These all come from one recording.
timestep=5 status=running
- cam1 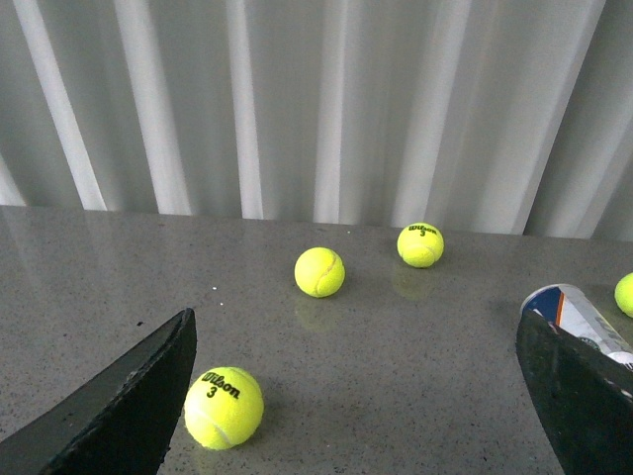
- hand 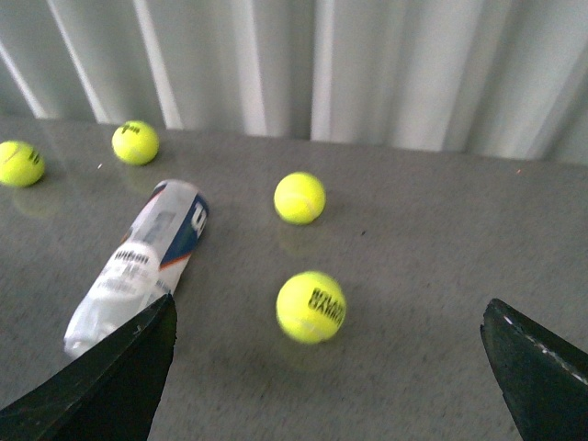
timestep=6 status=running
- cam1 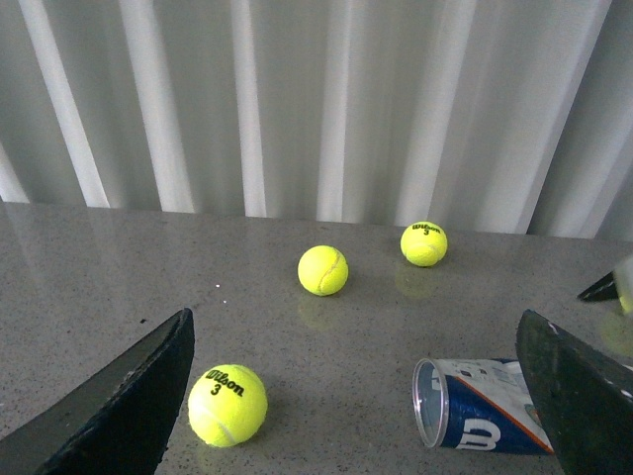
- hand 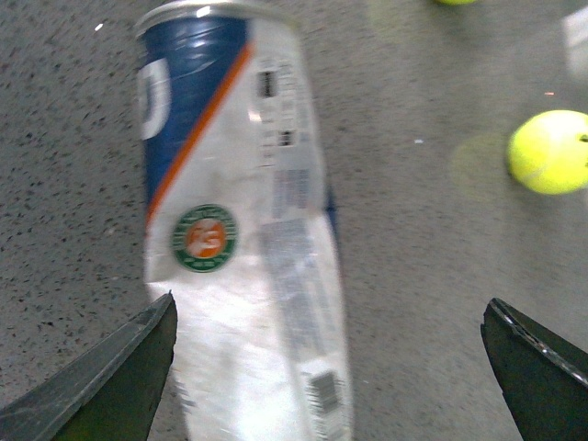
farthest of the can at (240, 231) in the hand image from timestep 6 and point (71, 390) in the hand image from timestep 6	can at (240, 231) in the hand image from timestep 6
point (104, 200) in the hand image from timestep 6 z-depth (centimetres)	18
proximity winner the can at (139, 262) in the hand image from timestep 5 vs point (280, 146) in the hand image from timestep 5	can at (139, 262) in the hand image from timestep 5
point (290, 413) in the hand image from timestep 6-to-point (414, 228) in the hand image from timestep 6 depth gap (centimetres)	12
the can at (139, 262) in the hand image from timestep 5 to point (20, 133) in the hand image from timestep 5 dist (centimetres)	55
